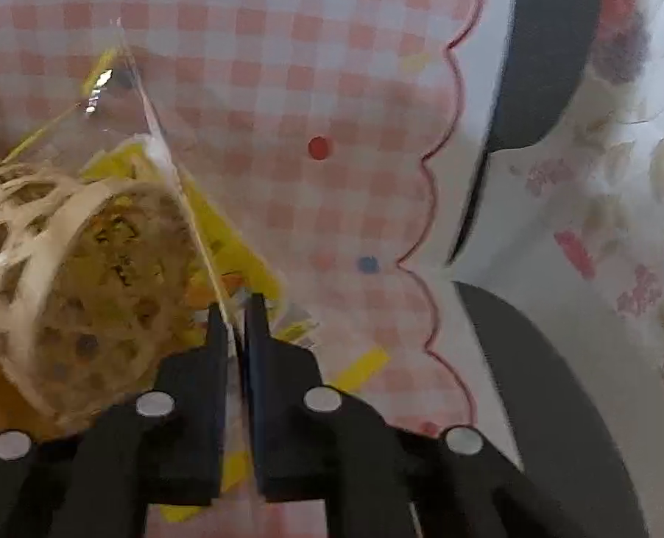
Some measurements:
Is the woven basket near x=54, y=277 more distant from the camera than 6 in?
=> No
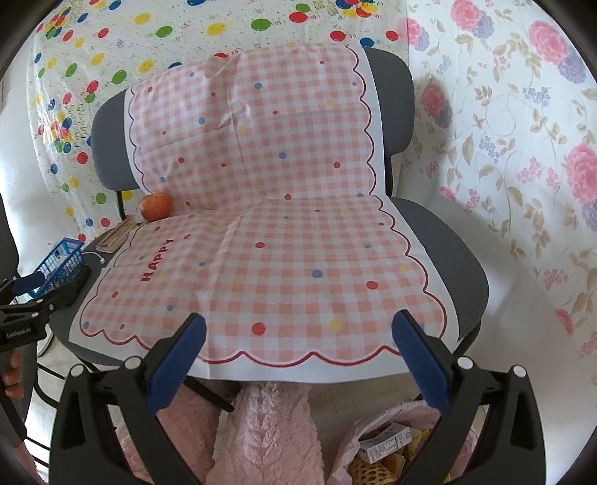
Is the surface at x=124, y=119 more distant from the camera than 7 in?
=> Yes
